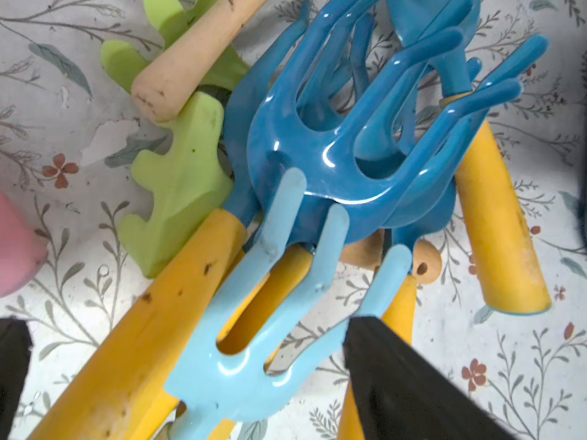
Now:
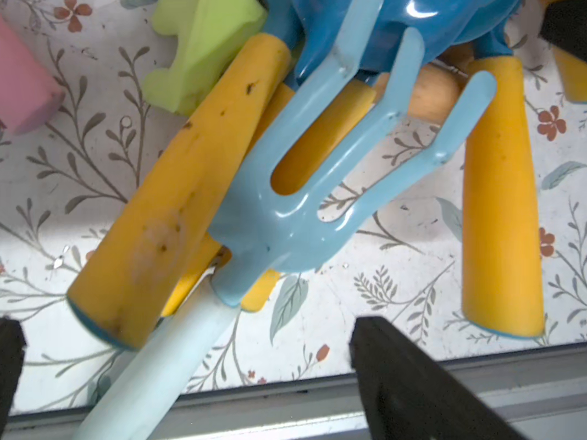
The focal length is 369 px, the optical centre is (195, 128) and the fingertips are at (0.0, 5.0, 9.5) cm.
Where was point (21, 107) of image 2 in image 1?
[5, 274]
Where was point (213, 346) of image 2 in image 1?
out of view
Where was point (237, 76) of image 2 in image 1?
[196, 254]
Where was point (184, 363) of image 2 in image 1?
out of view
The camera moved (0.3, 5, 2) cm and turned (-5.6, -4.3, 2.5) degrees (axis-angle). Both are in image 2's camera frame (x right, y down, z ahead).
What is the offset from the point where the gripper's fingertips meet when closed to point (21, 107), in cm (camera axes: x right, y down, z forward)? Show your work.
Match in image 1: (5, 274)
Lens distortion: small
With the camera's turn undone = (5, 274) rotated by (5.6, 4.3, -2.5) degrees = (50, 237)
Shift in y = 237 - 107 = 130 px
Pixels from centre = 237 - 128 = 109 px
Depth = (focal length * move down - pixels from centre * move ahead) / shift = (369 * 5 - 109 * 2) / 130 = (1845 - 218) / 130 = 1627 / 130 = 12.5 cm
Right of the camera = (x - centre x) * depth / focal length = (21 - 195) * 12.5 / 369 = -5.9 cm
Down from the camera = (y - centre y) * depth / focal length = (107 - 128) * 12.5 / 369 = -0.7 cm
Offset = (right, down, depth) - fingertips = (-5.9, -0.7, 12.5) - (0.0, 5.0, 9.5) = (-5.9, -5.7, 3.0) cm
Between the fingers? no
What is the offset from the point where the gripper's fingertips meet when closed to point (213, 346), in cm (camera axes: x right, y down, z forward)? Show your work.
Match in image 1: out of view, so can't triangulate
Depth ≈ 15.2 cm
Right of the camera ≈ 0.7 cm
Down from the camera ≈ 8.4 cm
Offset = (right, down, depth) - fingertips = (0.7, 8.4, 15.2) - (0.0, 5.0, 9.5) = (0.7, 3.4, 5.7) cm
Between the fingers? no
